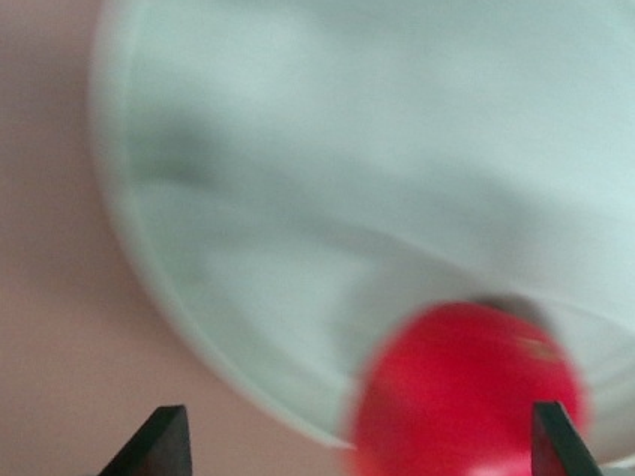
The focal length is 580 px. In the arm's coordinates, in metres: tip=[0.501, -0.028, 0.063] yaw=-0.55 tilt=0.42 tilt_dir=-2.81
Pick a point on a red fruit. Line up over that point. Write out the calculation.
Red fruit: at (466, 422)
Where the gripper would land: (370, 395)
Error right in the picture ≈ 0.029 m
Error up in the picture ≈ 0.005 m (measured in the arm's xy plane; from this camera angle, the point appears below the landing spot)
Picture right, in the arm's axes = (cos(yaw), sin(yaw)) = (cos(-0.55), sin(-0.55)) = (0.853, -0.523)
Picture up, in the arm's axes = (-sin(yaw), cos(yaw)) = (0.523, 0.853)
Move = error right · picture right + error up · picture up = 0.029 · (0.853, -0.523) + 0.005 · (0.523, 0.853) = (0.027, -0.011) m
New position = tip + move = (0.501, -0.028) + (0.027, -0.011) = (0.528, -0.039) m
Distance to move = √(0.027² + (-0.011)²) = 0.029 m
Lined up to begin with (within 0.02 m)? 0.029 ≥ 0.02, so no
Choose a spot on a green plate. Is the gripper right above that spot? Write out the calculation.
Green plate: at (517, 68)
Where the gripper would land: (370, 395)
Error right in the picture ≈ 0.032 m
Error up in the picture ≈ 0.088 m
Picture right, in the arm's axes = (cos(yaw), sin(yaw)) = (cos(-0.55), sin(-0.55)) = (0.853, -0.523)
Picture up, in the arm's axes = (-sin(yaw), cos(yaw)) = (0.523, 0.853)
Move = error right · picture right + error up · picture up = 0.032 · (0.853, -0.523) + 0.088 · (0.523, 0.853) = (0.073, 0.058) m
New position = tip + move = (0.501, -0.028) + (0.073, 0.058) = (0.574, 0.030) m
Distance to move = √(0.073² + 0.058²) = 0.093 m
Lined up (within 0.02 m)? 0.093 ≥ 0.02, so no
